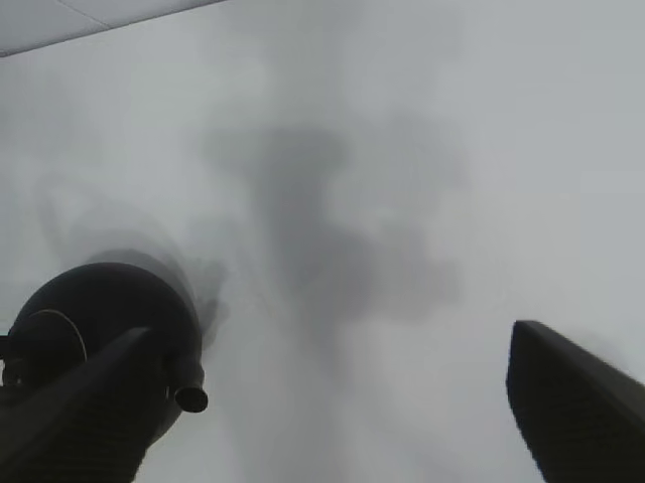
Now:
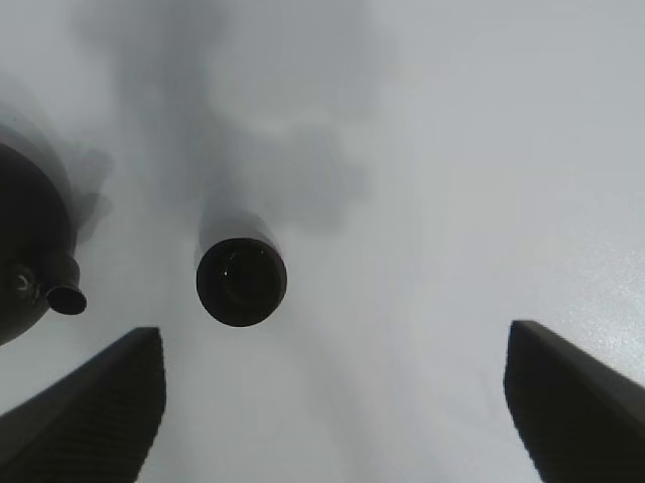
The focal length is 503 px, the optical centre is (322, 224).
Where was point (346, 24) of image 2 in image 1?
[419, 116]
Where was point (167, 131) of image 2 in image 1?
[272, 236]
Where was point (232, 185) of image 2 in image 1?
[332, 278]
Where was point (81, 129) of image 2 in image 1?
[201, 245]
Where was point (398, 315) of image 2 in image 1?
hidden
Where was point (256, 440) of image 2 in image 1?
out of view
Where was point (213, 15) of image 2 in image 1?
[302, 132]
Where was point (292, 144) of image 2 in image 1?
[384, 231]
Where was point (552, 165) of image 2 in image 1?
out of view
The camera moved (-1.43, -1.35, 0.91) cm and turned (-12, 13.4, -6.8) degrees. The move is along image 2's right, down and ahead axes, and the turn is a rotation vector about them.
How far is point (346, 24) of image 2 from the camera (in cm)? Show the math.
Same point in image 1: (419, 116)
Lens distortion: small
Without the rotation = (419, 116) rotated by (12, -13.4, 6.8) degrees = (322, 8)
Parallax in x = 322 − 346 = -24 px
Pixels from centre = 322 − 322 = 0 px
Depth = (focal length × move right − pixels from centre × move ahead) / parallax = (503 × (-1.43) − 0 × 0.91) / (-24) = (-719.29 − 0) / (-24) = -719.29 / (-24) = 30.0 cm
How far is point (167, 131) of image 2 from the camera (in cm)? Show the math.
Same point in image 1: (272, 236)
Lens distortion: small
Without the rotation = (272, 236) rotated by (12, -13.4, 6.8) degrees = (151, 113)
Parallax in y = 113 − 131 = -18 px
Pixels from centre = 113 − 224 = -111 px
Depth = (focal length × move down − pixels from centre × move ahead) / parallax = (503 × (-1.35) − (-111) × 0.91) / (-18) = (-679.05 − (-101.01)) / (-18) = -578.04 / (-18) = 32.1 cm
